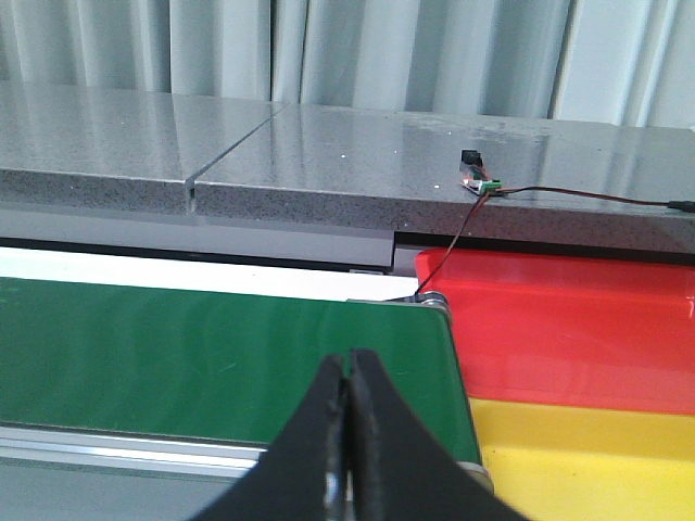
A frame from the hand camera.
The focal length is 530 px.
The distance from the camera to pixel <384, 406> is 9 centimeters.
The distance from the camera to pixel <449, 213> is 56 centimeters.
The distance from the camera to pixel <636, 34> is 105 centimeters.
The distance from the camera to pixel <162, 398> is 29 centimeters.
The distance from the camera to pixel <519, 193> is 59 centimeters.
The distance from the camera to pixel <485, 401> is 36 centimeters.
